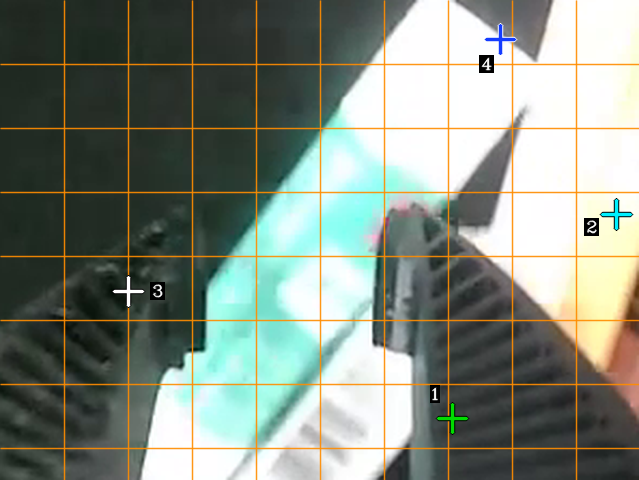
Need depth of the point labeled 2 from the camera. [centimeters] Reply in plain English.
The range from the camera to the point labeled 2 is 15.1 cm.
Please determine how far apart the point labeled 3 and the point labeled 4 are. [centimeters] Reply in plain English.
Straight-line distance, the point labeled 3 to the point labeled 4: 6.6 cm.
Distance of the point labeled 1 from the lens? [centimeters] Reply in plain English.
From where the picture was taken, the point labeled 1 is about 10.0 cm away.
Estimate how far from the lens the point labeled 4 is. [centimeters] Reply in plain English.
From where the picture was taken, the point labeled 4 is about 14.2 cm away.
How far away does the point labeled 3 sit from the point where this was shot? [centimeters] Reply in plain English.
From the lens, the point labeled 3 is about 11.4 cm away.
